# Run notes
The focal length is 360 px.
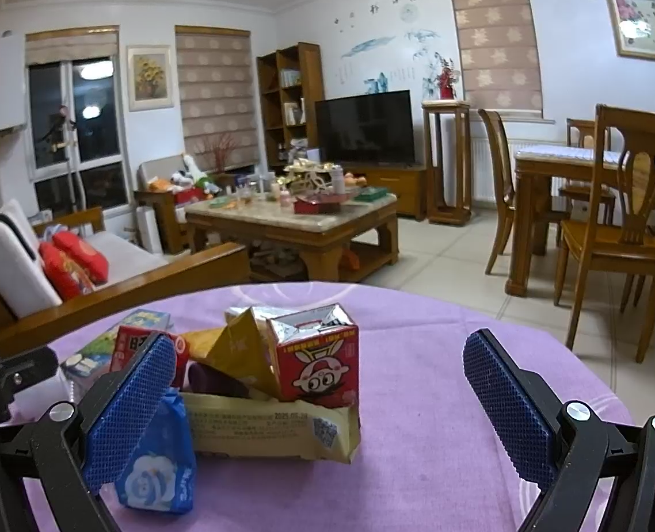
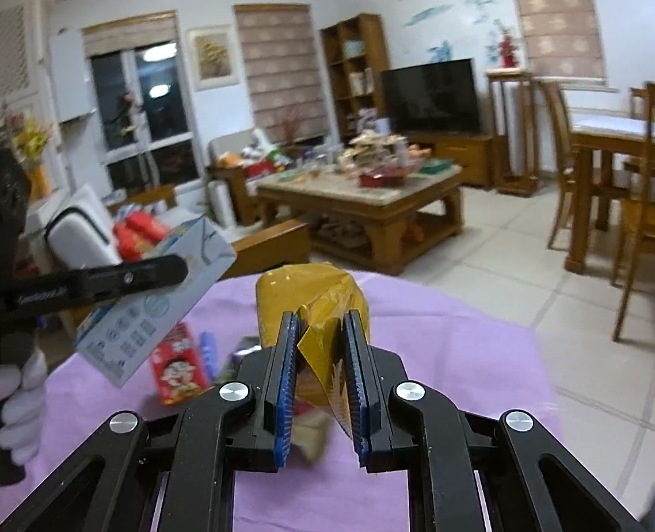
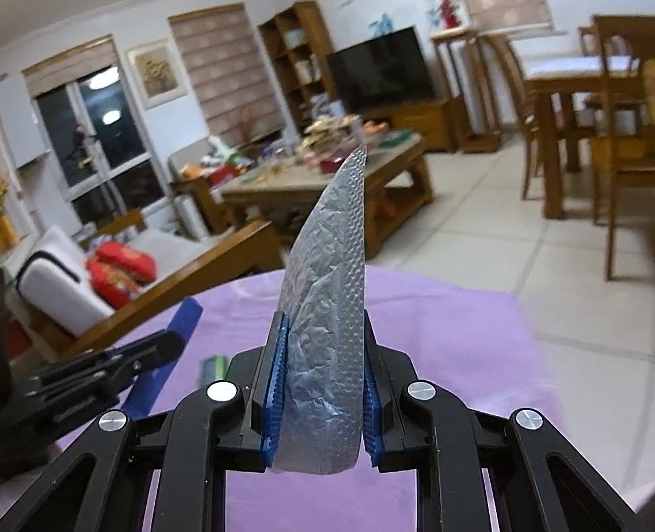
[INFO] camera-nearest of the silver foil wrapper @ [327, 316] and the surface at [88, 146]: the silver foil wrapper @ [327, 316]
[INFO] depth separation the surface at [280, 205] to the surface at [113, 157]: 88 centimetres
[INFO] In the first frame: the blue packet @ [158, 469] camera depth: 17 centimetres
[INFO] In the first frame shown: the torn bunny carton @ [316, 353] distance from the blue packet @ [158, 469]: 12 centimetres
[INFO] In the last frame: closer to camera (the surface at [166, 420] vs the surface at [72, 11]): the surface at [166, 420]
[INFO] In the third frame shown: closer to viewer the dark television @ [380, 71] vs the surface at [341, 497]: the surface at [341, 497]
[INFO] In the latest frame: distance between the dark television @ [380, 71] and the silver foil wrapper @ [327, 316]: 371 centimetres
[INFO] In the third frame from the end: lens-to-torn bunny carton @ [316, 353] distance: 19 centimetres
